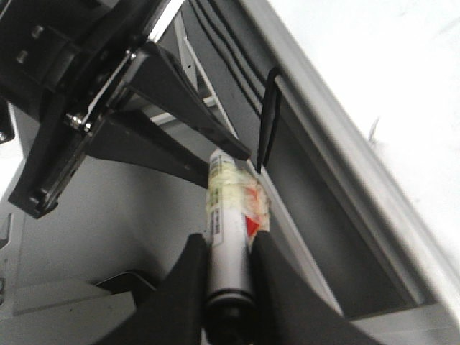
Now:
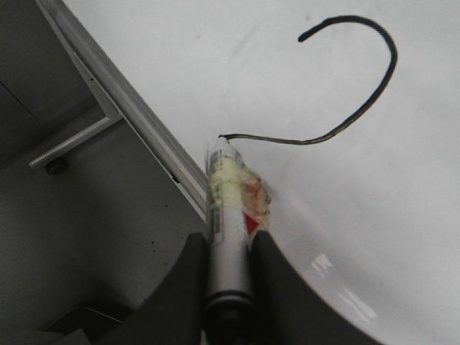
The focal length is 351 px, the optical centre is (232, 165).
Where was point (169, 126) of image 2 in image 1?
[336, 95]
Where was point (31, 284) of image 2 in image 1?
[89, 242]
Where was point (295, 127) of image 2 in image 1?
out of view
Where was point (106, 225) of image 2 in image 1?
[166, 204]
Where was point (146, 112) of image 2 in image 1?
[313, 80]
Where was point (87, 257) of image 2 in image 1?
[142, 229]
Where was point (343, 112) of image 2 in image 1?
out of view
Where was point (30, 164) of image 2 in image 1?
hidden
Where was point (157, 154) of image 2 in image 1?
[315, 118]
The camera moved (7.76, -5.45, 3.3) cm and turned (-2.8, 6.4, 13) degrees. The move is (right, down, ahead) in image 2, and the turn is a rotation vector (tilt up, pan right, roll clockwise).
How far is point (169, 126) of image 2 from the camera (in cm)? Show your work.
In image 1: (336, 95)
Lens distortion: small
Corrected for the turn = (336, 95) rotated by (2.8, -6.4, -13) degrees = (276, 62)
Shift in x = 276 - 169 = 107 px
Pixels from centre = 276 - 232 = 44 px
Depth = (focal length * move right - pixels from centre * move ahead) / shift = (351 * 7.76 - 44 * 3.3) / 107 = (2723.76 - 145.2) / 107 = 2578.56 / 107 = 24.1 cm
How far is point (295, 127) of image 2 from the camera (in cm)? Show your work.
In image 1: out of view, so can't triangulate
Depth ≈ 18.1 cm
